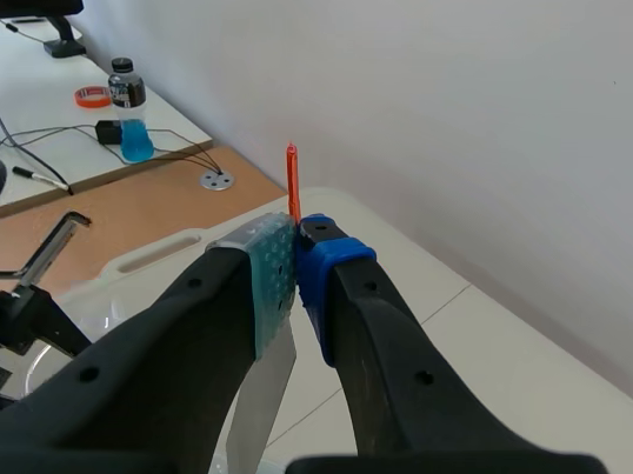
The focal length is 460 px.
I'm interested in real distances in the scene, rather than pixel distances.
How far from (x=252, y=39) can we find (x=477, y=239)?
590 mm

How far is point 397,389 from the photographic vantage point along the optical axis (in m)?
0.065

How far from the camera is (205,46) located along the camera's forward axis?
1.052 meters

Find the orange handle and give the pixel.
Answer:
[292, 184]

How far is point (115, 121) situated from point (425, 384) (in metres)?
1.162

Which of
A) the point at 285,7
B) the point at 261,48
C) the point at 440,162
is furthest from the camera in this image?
the point at 261,48

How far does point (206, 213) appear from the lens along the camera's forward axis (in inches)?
37.93

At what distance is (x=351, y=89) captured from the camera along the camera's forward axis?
77.8 centimetres

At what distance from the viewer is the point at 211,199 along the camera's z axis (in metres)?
0.998

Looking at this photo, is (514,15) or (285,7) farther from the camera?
(285,7)

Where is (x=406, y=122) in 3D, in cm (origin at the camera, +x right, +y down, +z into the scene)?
(14.3, -18.1, 72.0)

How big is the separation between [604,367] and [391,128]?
0.477 meters

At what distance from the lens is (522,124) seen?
580 millimetres

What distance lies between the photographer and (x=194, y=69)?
1.130 m

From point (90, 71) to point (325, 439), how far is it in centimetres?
135.8

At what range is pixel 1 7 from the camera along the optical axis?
1150 millimetres

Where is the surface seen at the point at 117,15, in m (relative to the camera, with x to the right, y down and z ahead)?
(-0.576, -0.640, 1.327)

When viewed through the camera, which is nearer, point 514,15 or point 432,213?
point 514,15
